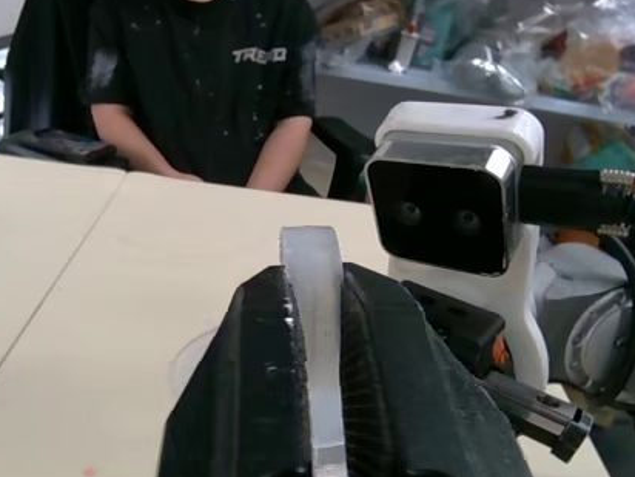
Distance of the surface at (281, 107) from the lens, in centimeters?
109.2 cm.
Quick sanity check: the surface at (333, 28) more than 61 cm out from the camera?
Yes.
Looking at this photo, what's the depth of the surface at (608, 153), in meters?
1.572 m.
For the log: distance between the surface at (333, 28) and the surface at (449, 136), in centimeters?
139.7 cm.
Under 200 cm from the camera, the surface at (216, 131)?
Yes.
